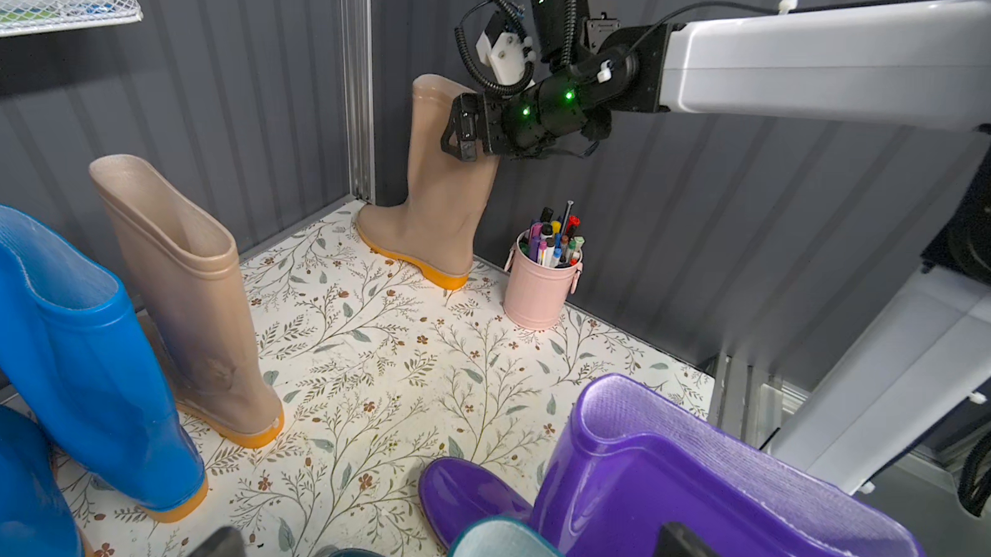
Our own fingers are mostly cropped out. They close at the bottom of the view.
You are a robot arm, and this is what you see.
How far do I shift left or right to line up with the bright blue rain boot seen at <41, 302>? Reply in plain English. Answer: The side offset from the fingertips to the bright blue rain boot seen at <41, 302> works out to 22.9 cm left.
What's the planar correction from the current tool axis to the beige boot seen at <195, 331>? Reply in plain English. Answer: To center the beige boot seen at <195, 331> on the tool axis, the gripper moves 20.8 cm left and 8.7 cm down.
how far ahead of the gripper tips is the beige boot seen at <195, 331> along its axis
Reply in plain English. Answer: Moving straight along its axis, the tool tip reaches the level of the beige boot seen at <195, 331> after 23.8 cm.
